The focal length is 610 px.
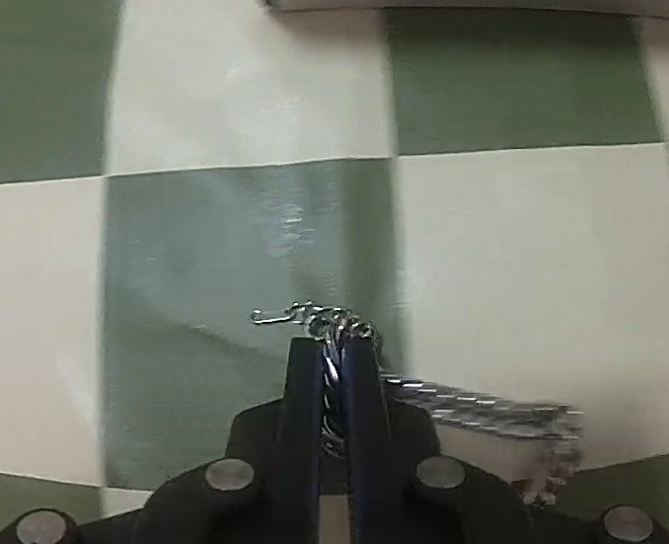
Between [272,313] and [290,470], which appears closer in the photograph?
[290,470]

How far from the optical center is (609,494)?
0.131 m

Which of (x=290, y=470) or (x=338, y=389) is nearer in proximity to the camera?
(x=290, y=470)

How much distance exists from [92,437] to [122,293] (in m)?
0.038

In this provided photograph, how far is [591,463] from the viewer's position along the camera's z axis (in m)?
0.133

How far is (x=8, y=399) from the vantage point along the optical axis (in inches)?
5.61

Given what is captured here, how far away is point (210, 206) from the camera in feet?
0.486

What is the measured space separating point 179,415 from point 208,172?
6.1cm

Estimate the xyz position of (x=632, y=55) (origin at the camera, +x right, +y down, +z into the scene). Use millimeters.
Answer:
(85, -59, 149)

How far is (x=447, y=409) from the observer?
0.440 feet

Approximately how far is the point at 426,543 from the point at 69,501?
0.103 meters

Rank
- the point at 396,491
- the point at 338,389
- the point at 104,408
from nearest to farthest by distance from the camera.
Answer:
the point at 396,491
the point at 338,389
the point at 104,408

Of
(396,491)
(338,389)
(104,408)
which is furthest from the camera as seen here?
(104,408)

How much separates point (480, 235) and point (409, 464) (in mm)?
71

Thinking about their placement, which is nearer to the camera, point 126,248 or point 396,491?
point 396,491

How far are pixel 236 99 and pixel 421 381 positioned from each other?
0.281 ft

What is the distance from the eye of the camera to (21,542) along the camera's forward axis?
66mm

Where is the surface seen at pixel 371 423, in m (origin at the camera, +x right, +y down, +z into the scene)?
(0.006, 0.024, 0.096)

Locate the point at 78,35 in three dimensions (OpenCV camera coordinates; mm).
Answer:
(-77, -69, 160)

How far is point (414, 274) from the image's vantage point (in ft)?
0.469

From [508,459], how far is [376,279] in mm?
53

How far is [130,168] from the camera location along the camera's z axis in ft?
0.496

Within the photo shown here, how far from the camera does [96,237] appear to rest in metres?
0.149
